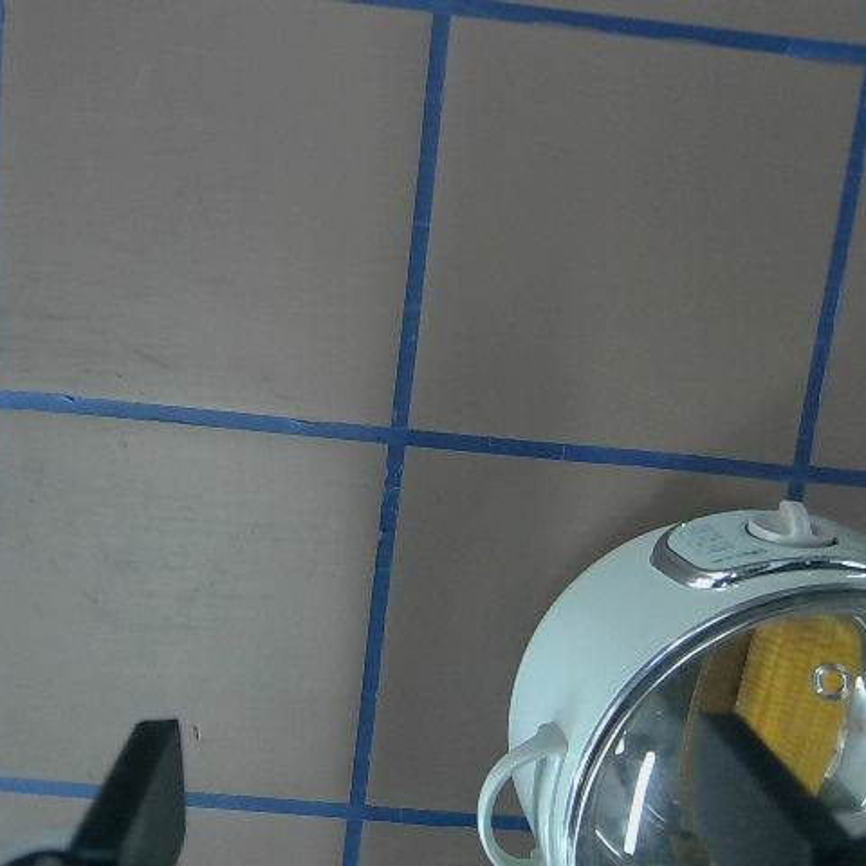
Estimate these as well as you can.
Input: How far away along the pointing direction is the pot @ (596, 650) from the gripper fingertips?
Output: 9.6 in.
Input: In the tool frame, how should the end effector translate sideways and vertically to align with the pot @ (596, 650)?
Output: Right: 4.0 in and down: 2.9 in.
